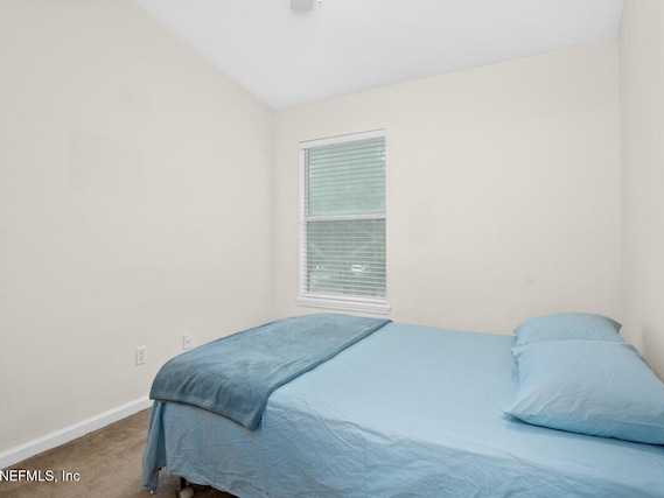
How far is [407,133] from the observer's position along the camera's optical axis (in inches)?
128

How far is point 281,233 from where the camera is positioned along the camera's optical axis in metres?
3.93

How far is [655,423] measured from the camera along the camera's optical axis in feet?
3.44

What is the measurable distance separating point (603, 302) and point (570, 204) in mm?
723

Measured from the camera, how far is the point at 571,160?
2677mm

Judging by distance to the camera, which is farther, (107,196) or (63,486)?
(107,196)

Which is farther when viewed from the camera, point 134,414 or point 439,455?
point 134,414

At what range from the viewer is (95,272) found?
234cm

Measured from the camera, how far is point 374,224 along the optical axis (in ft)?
11.6

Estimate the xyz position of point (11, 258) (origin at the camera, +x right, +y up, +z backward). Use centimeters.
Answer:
(-173, -5, -195)

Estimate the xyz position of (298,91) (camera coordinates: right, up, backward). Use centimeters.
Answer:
(-33, 153, -355)

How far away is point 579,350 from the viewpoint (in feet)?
4.64

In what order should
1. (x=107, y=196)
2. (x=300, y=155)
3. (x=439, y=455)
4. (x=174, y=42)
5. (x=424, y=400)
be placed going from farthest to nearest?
(x=300, y=155), (x=174, y=42), (x=107, y=196), (x=424, y=400), (x=439, y=455)

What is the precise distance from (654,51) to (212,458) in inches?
102

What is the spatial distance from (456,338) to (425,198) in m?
1.32

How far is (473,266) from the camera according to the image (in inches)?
118

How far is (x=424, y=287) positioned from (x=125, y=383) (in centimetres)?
240

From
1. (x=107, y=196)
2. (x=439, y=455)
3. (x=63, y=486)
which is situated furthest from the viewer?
(x=107, y=196)

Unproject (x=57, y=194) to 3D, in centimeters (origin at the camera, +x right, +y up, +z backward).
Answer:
(-162, 32, -214)

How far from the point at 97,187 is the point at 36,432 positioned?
1475 millimetres

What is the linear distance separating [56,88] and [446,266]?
2.96 meters

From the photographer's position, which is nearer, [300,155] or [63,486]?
[63,486]

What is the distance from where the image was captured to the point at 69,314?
86.9 inches
